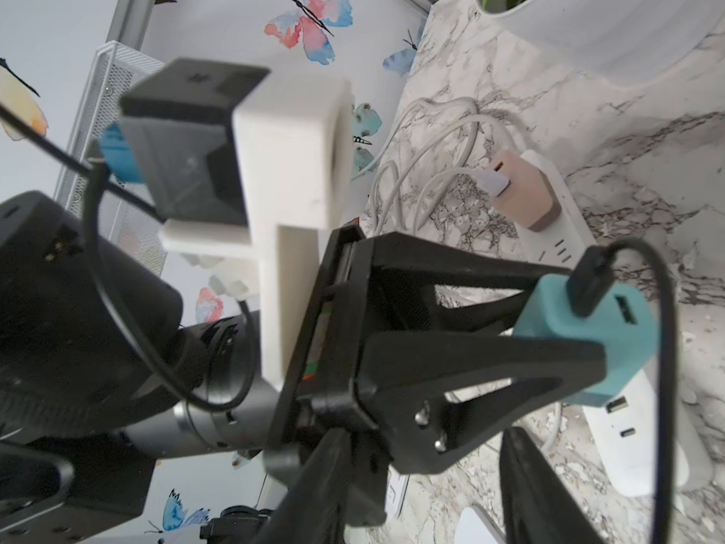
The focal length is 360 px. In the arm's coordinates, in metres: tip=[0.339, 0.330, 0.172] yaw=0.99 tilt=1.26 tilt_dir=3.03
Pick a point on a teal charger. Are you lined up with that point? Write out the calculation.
Teal charger: at (621, 325)
Going straight down, the gripper lands at: (670, 466)
Offset right in the picture ≈ 0.037 m (as if seen from straight overhead; perspective puts the point's pixel left of the landing spot)
Offset up in the picture ≈ 0.033 m
Picture right, in the arm's axes = (cos(yaw), sin(yaw)) = (cos(0.99), sin(0.99)) = (0.549, 0.836)
Picture up, in the arm's axes = (-sin(yaw), cos(yaw)) = (-0.836, 0.549)
Move = offset right × picture right + offset up × picture up = 0.037 × (0.549, 0.836) + 0.033 × (-0.836, 0.549) = (-0.007, 0.049) m
New position = tip + move = (0.339, 0.330) + (-0.007, 0.049) = (0.332, 0.379) m
Length of the move = √((-0.007)² + 0.049²) = 0.049 m
Lined up (within 0.02 m)? 0.049 ≥ 0.02, so no
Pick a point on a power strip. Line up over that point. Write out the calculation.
Power strip: at (621, 423)
Going straight down, the gripper lands at: (670, 466)
Offset right in the picture ≈ -0.016 m
Offset up in the picture ≈ 0.018 m
Picture right, in the arm's axes = (cos(yaw), sin(yaw)) = (cos(0.99), sin(0.99)) = (0.549, 0.836)
Picture up, in the arm's axes = (-sin(yaw), cos(yaw)) = (-0.836, 0.549)
Move = offset right × picture right + offset up × picture up = -0.016 × (0.549, 0.836) + 0.018 × (-0.836, 0.549) = (-0.024, -0.003) m
New position = tip + move = (0.339, 0.330) + (-0.024, -0.003) = (0.315, 0.327) m
Length of the move = √((-0.024)² + (-0.003)²) = 0.024 m
Lined up to begin with (within 0.02 m)? 0.024 ≥ 0.02, so no
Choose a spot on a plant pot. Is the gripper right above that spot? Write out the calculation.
Plant pot: at (635, 1)
Going straight down, the gripper lands at: (670, 466)
Offset right in the picture ≈ 0.074 m (as if seen from straight overhead; perspective puts the point's pixel left of the landing spot)
Offset up in the picture ≈ 0.194 m
Picture right, in the arm's axes = (cos(yaw), sin(yaw)) = (cos(0.99), sin(0.99)) = (0.549, 0.836)
Picture up, in the arm's axes = (-sin(yaw), cos(yaw)) = (-0.836, 0.549)
Move = offset right × picture right + offset up × picture up = 0.074 × (0.549, 0.836) + 0.194 × (-0.836, 0.549) = (-0.122, 0.168) m
New position = tip + move = (0.339, 0.330) + (-0.122, 0.168) = (0.217, 0.498) m
Length of the move = √((-0.122)² + 0.168²) = 0.208 m
Lined up (within 0.02 m)? 0.208 ≥ 0.02, so no
